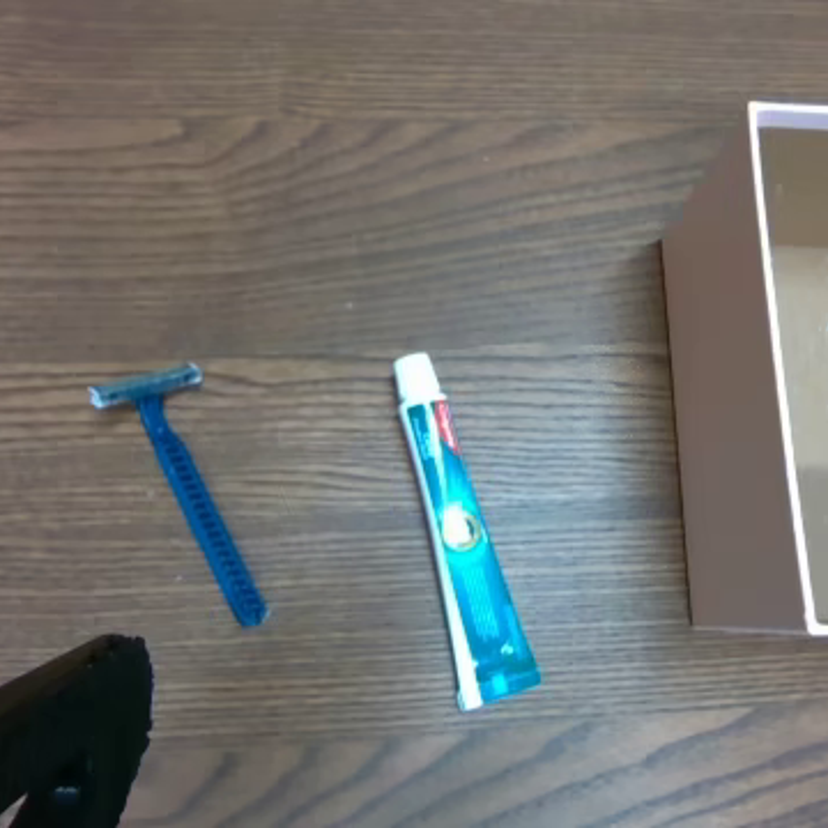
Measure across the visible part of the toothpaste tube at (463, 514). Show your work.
Actual span ≈ 13.1 cm
Edges: (436, 378), (501, 698)
Apparent span = sqrt((501 - 436)^2 + (698 - 378)^2) = 327 px
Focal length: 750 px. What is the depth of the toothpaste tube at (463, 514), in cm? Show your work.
Depth = focal length * actual span / apparent span = 750 * 13.1 / 327 = 30.0 cm
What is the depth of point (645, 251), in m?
0.362
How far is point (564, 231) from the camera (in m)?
0.360
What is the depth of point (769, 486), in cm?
24.4
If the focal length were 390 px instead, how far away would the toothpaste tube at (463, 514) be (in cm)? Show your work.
Depth = focal length * actual span / apparent span = 390 * 13.1 / 327 = 15.6 cm
